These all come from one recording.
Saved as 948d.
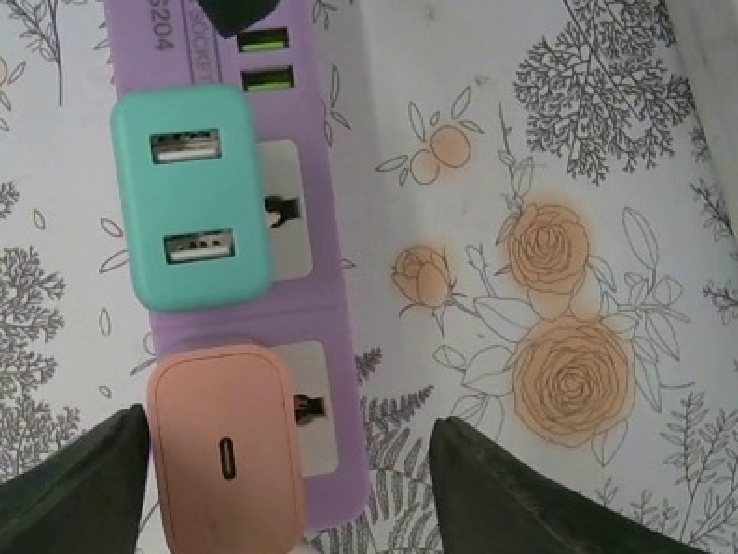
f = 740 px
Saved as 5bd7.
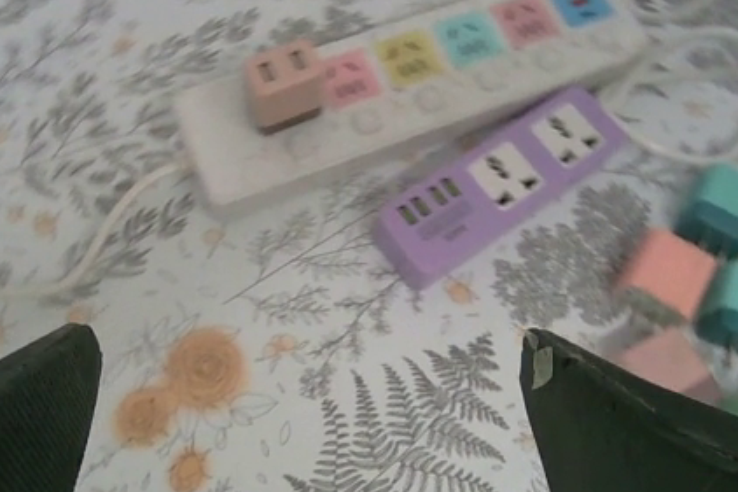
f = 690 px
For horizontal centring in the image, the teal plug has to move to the left.
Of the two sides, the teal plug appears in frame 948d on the left.
